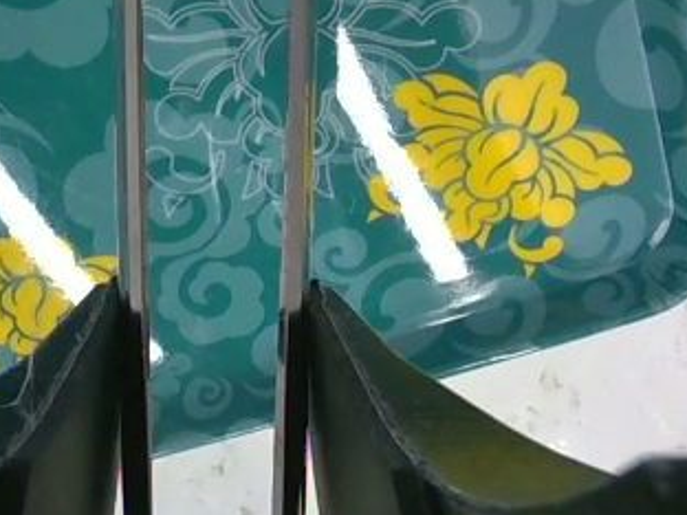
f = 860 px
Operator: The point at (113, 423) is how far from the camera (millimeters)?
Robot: It's about 118 mm away.
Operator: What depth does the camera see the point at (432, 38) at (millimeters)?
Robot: Maybe 208 mm.
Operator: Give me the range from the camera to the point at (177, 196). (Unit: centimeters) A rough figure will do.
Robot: The depth is 22 cm.
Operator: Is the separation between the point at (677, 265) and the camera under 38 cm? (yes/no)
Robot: yes
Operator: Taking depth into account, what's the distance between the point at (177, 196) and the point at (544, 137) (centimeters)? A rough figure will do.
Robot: Estimated: 9 cm.
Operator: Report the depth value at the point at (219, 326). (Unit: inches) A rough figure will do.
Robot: Somewhere near 9 in.
